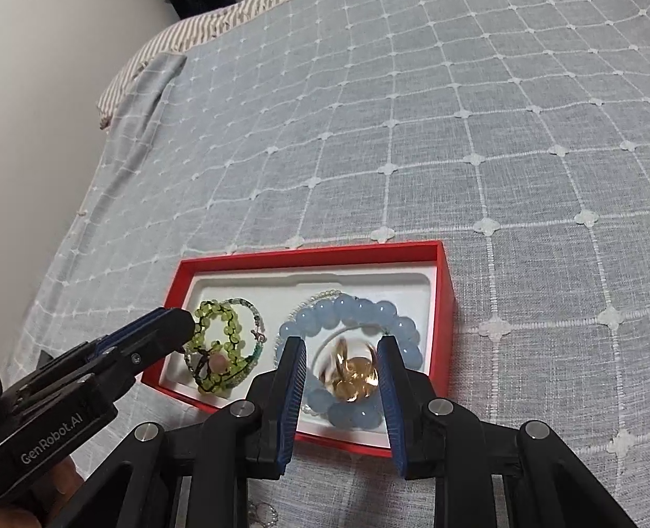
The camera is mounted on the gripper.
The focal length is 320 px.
what is distance of pixel (501, 266) to the camera
Use centimetres.
=> 17 cm
What's the spatial distance between pixel (113, 72) and pixel (501, 266)? Use centimetres.
=> 223 cm
What distance is there between pixel (176, 231) and pixel (536, 201)? Use centimetres.
=> 37 cm
Pixel (113, 72) is how far from the camera? Use centimetres.
=> 142 cm
What depth does the camera see pixel (344, 275) at? Use centimetres.
=> 17 cm
